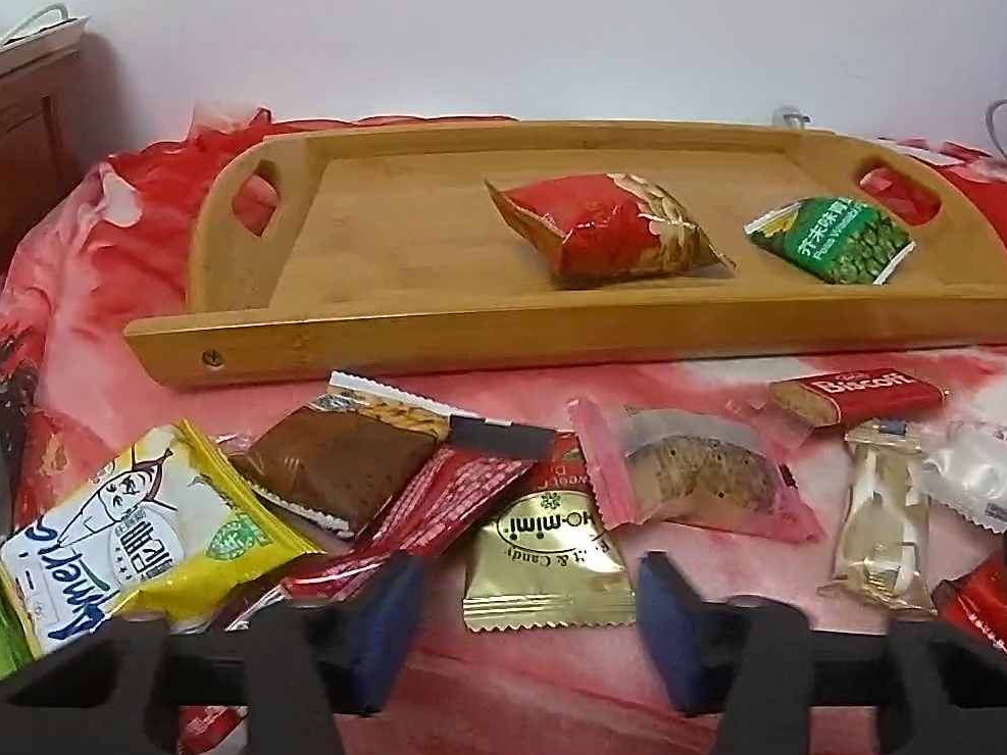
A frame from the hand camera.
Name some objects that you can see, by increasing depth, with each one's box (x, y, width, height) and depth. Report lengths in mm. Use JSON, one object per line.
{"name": "gold candy packet", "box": [830, 420, 103, 195], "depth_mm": 180}
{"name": "gold candy packet", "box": [463, 433, 172, 199], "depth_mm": 182}
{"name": "pink candy wrapper", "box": [570, 400, 251, 143], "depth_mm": 193}
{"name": "brown snack packet", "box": [233, 374, 218, 166], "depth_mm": 199}
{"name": "red snack packet", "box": [766, 369, 180, 60], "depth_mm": 227}
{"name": "red snack packet", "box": [488, 172, 234, 109], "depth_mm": 272}
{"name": "green snack packet", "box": [745, 197, 169, 89], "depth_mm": 300}

